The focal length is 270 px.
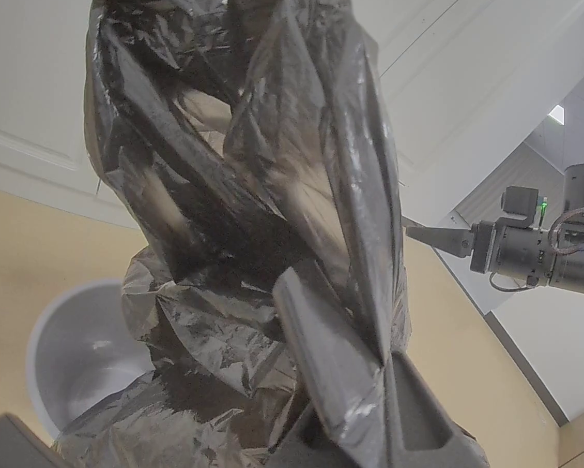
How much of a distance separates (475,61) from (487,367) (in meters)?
1.59

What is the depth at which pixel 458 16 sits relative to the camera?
403mm

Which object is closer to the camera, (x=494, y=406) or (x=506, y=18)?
(x=506, y=18)

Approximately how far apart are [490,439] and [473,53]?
1.43 metres

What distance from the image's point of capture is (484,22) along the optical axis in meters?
0.41

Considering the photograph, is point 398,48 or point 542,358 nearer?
point 398,48

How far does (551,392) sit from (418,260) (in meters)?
1.48

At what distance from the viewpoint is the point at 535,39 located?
44.3cm

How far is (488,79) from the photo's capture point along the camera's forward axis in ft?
1.81

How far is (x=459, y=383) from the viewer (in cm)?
96.9

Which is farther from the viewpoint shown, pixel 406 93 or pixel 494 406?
pixel 494 406

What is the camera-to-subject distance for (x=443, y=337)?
118.9 centimetres

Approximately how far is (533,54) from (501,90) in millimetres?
167

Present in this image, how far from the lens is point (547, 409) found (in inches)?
45.55

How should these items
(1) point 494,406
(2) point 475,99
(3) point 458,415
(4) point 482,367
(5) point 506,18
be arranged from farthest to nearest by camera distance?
(4) point 482,367 > (1) point 494,406 > (3) point 458,415 > (2) point 475,99 > (5) point 506,18

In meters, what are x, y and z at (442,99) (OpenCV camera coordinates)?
(0.390, -0.365, 0.586)

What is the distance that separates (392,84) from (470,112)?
1.081 ft

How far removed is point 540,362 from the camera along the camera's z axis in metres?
1.31

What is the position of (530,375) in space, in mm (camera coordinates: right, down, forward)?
(1647, 1121, 1332)

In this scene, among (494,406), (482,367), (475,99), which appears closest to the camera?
(475,99)

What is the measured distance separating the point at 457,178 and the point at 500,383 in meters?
1.56

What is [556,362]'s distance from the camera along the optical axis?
121.8 centimetres

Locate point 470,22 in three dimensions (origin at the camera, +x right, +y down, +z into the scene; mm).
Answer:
(382, -500, 412)
